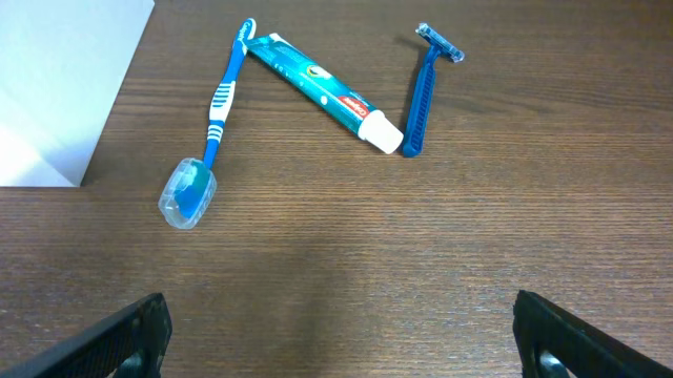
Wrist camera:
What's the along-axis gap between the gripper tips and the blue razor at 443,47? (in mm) 217 millimeters
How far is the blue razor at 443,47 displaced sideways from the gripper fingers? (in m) right: 0.085 meters
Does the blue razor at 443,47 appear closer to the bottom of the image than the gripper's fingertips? no
